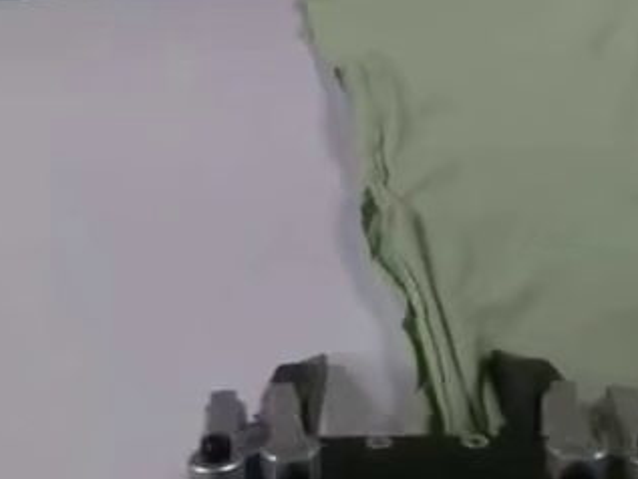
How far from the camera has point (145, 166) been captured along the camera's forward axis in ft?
1.22

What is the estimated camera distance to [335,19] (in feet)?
1.67

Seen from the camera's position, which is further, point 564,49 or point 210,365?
point 564,49

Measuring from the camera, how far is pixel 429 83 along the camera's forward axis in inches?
16.26

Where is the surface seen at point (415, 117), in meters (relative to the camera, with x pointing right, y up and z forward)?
(0.057, 0.071, 0.382)

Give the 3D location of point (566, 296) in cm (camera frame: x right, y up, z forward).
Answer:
(10.0, -2.3, 26.1)

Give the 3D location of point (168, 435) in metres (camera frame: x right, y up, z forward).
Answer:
(-0.051, -0.067, 0.234)

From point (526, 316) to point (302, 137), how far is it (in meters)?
0.18

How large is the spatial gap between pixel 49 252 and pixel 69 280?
27 mm

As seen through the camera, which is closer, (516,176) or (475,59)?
(516,176)

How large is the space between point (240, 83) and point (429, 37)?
143 millimetres

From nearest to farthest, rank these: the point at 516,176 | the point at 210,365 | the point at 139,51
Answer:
the point at 210,365
the point at 516,176
the point at 139,51

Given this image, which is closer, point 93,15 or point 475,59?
point 475,59

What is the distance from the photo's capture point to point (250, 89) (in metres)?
0.43

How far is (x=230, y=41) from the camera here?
499 millimetres

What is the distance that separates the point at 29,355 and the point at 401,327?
14.6cm

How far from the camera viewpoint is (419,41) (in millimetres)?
469

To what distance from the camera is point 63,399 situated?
0.25 metres

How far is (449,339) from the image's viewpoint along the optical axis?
245 millimetres

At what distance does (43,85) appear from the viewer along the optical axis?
1.508 feet

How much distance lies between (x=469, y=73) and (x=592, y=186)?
0.14 m

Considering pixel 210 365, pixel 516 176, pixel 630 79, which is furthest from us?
pixel 630 79
